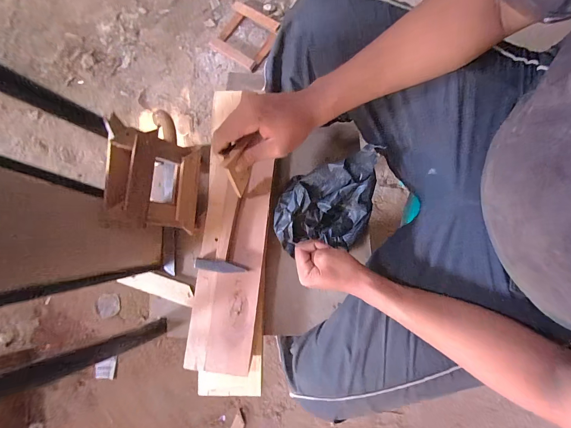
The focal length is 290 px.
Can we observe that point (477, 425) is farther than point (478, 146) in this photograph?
Yes

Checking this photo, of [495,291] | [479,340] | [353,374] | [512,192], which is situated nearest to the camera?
[512,192]

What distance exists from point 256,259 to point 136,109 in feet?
3.23

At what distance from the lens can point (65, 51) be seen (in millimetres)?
1254

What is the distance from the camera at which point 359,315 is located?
44.9 cm

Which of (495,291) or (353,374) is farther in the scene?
(353,374)

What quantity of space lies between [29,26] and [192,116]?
2.669 feet

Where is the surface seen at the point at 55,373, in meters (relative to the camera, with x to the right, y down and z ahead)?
(-0.741, 0.516, 1.010)

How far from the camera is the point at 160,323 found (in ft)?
1.83

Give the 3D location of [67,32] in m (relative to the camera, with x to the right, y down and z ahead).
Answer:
(-0.927, -0.777, 1.293)

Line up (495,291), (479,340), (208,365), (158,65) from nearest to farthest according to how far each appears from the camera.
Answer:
(479,340) → (495,291) → (208,365) → (158,65)

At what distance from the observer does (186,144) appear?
1.09 metres

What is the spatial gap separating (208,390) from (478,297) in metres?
0.46

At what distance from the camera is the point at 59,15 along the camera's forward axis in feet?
4.22

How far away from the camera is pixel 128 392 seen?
0.96m

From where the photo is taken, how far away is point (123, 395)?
37.89 inches

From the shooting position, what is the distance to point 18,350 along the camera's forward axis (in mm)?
989

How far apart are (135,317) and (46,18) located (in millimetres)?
1299

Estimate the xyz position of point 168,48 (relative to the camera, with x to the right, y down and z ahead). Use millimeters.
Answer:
(-470, -673, 1201)

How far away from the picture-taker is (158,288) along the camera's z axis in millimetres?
572

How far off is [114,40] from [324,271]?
1.42 meters

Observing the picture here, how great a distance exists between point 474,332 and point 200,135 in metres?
1.03

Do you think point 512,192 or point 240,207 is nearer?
point 512,192
